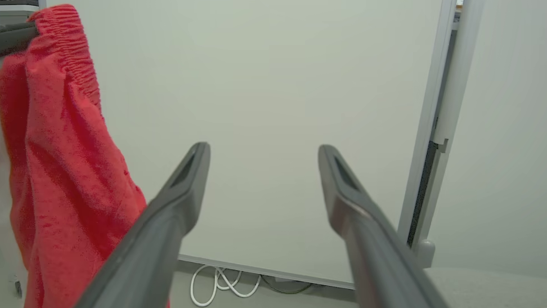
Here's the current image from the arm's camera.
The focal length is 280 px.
Which one's further back, the surface at x=524, y=131 or the surface at x=9, y=5? Answer in a sentence. Of the surface at x=524, y=131 and the surface at x=9, y=5, the more remote from the camera is the surface at x=9, y=5.
Straight-line distance, the surface at x=351, y=90 to the pale wall panel at pixel x=258, y=49? Answer in a sentence. The real-world distance between the surface at x=351, y=90 and the pale wall panel at pixel x=258, y=49 is approximately 231 mm.
Distance from the surface at x=519, y=39 to the surface at x=524, y=131? Answer in a sentence. The estimated distance from the surface at x=519, y=39 to the surface at x=524, y=131 is 196 mm.
If I drew a straight line from the surface at x=350, y=125 to the surface at x=322, y=34, how long would it be? Answer in a sentence. The segment joining the surface at x=350, y=125 and the surface at x=322, y=34 has a length of 216 mm.
